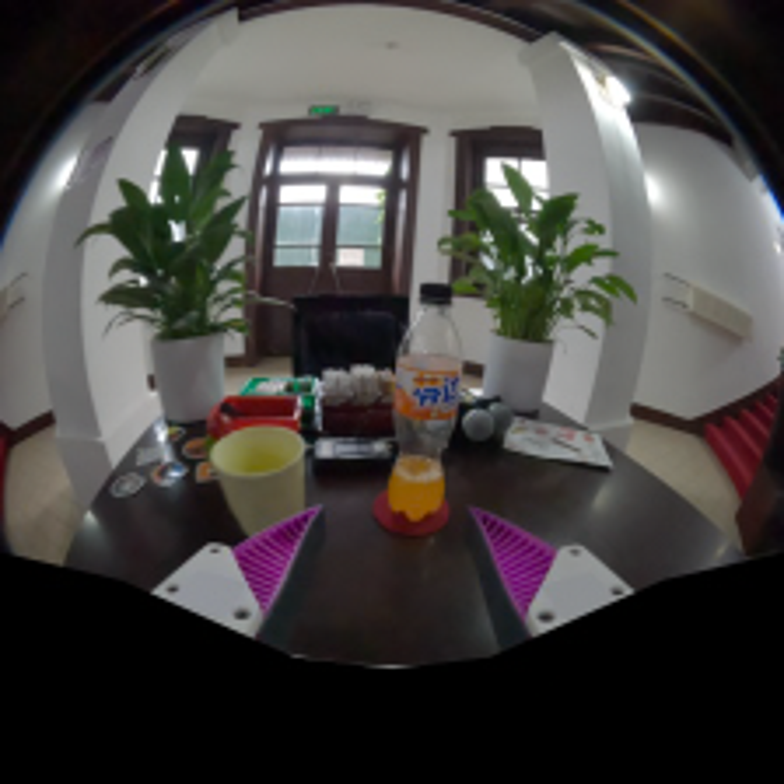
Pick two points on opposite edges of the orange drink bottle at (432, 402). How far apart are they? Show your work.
Real size ≈ 4.8 cm
Edge pixels: (398, 400), (457, 404)
Apparent size = √((457 - 398)² + (404 - 400)²) = 59 px
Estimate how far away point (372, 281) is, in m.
3.47
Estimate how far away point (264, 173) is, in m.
2.54
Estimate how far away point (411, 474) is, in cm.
26.1
